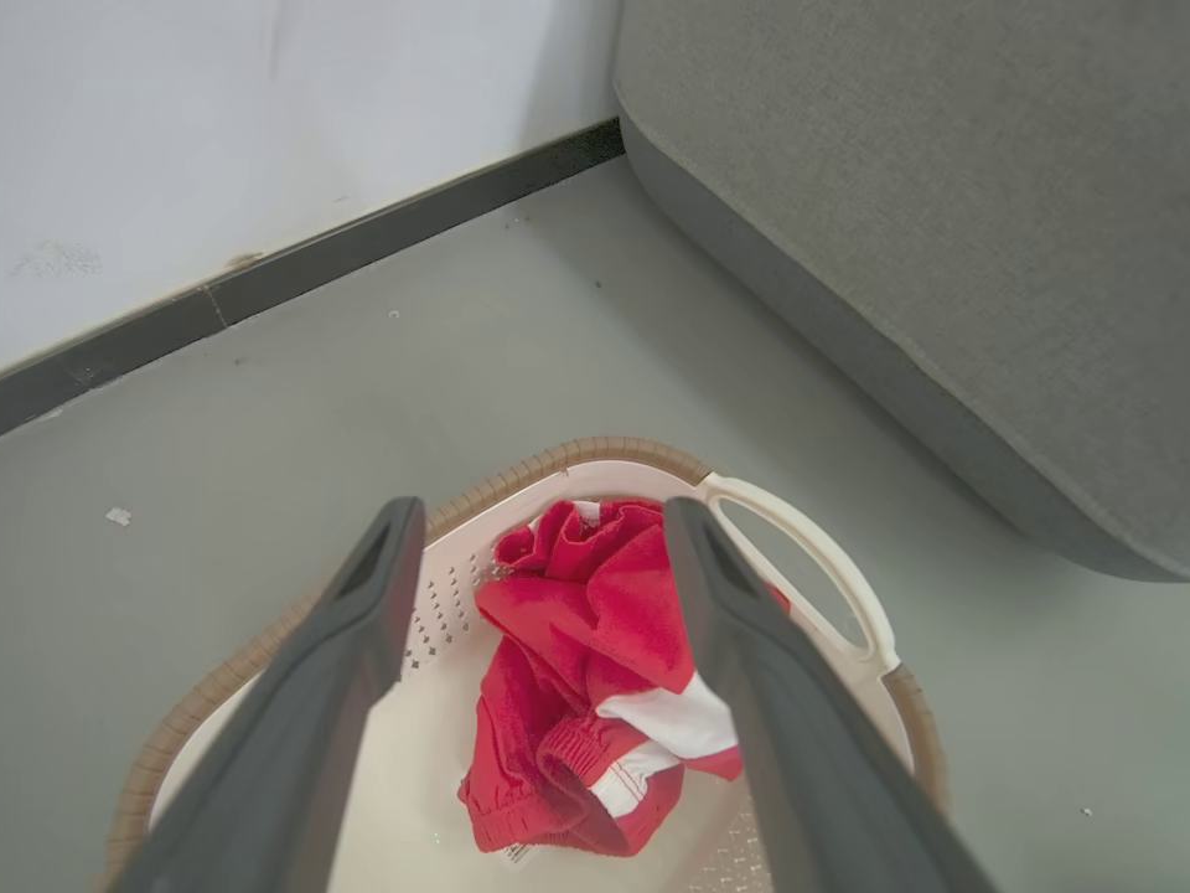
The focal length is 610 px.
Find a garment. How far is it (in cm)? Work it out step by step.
Location: (600, 711)
Endpoints: (598, 850), (608, 502)
Span in the image = sqrt((608 - 598)^2 + (850 - 502)^2) = 348 px
Actual span ≈ 16.1 cm
Depth = focal length * actual span / span in the image = 610 * 16.1 / 348 = 28.2 cm
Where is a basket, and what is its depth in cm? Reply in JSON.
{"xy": [407, 851], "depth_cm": 33.3}
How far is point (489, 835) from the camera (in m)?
0.284
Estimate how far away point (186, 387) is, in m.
0.461
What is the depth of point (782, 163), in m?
0.398
